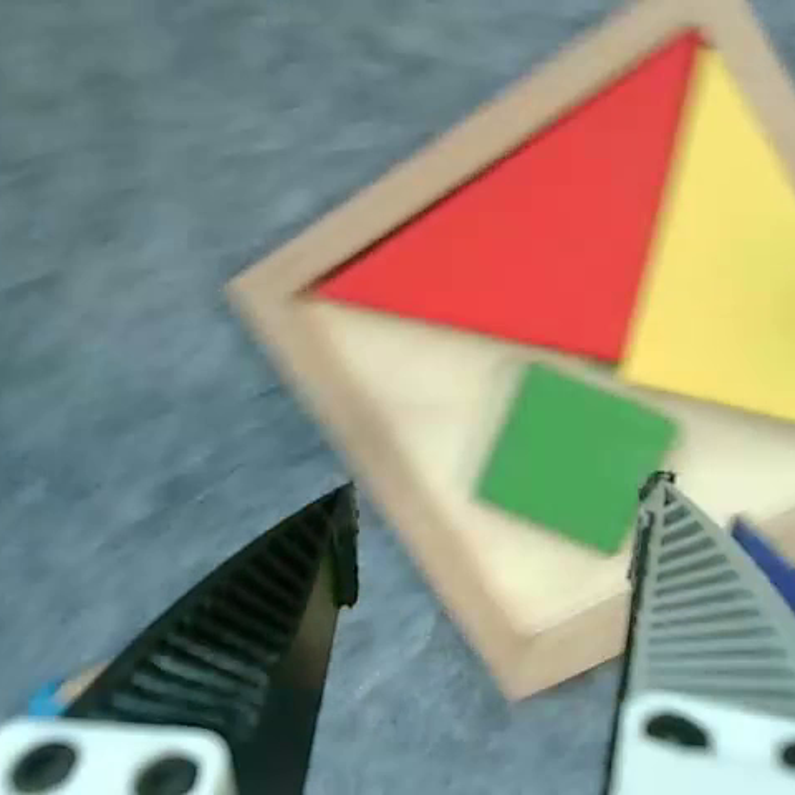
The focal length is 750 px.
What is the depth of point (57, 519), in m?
0.193
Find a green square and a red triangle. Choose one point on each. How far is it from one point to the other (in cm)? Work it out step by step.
Green square: at (575, 457), depth ≈ 16.5 cm
Red triangle: at (547, 231), depth ≈ 15.5 cm
Offset across the image ≈ 4.8 cm
Depth offset = 16.5 − 15.5 = 1.0 cm
Total distance = √(offset across the image² + depth offset²) = √(4.8² + 1.0²) = 4.9 cm
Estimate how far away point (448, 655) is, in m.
0.191
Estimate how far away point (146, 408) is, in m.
0.183
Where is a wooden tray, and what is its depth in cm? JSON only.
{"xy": [282, 315], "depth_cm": 16.6}
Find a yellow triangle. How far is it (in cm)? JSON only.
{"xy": [749, 298], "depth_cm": 15.4}
